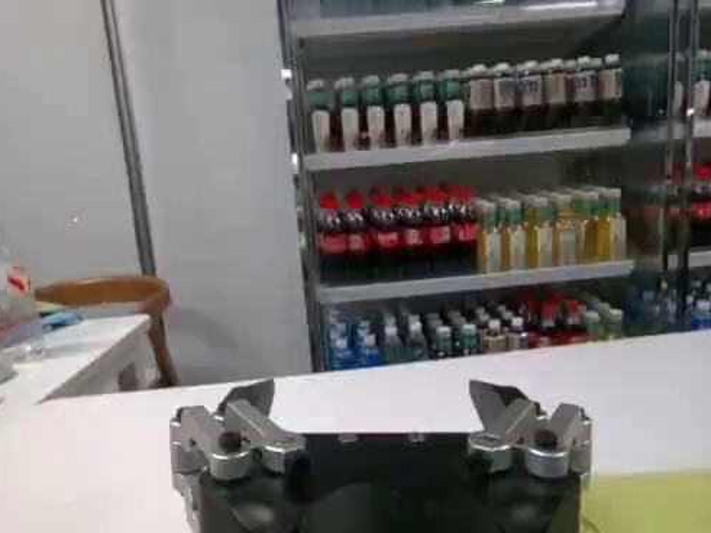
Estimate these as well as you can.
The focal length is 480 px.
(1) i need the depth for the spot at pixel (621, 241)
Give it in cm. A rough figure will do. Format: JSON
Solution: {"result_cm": 135}
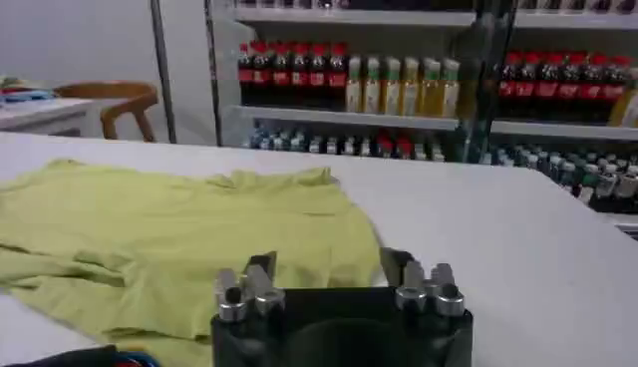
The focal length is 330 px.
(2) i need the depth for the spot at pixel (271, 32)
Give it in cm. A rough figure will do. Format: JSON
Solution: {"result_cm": 152}
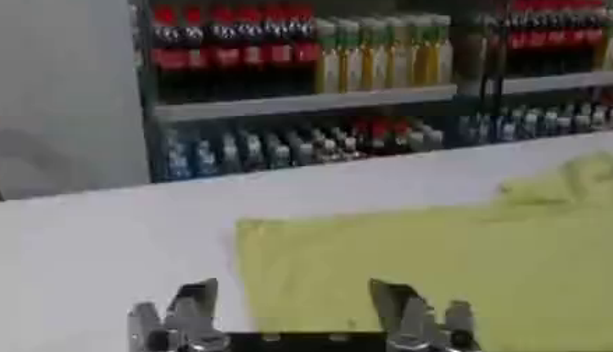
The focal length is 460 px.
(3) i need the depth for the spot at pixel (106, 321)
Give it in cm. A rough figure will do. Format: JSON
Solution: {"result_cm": 29}
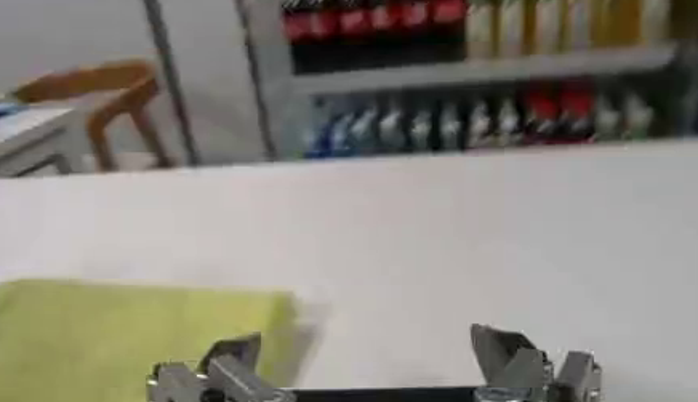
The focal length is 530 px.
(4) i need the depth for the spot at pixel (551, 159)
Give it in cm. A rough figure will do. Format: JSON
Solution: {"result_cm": 53}
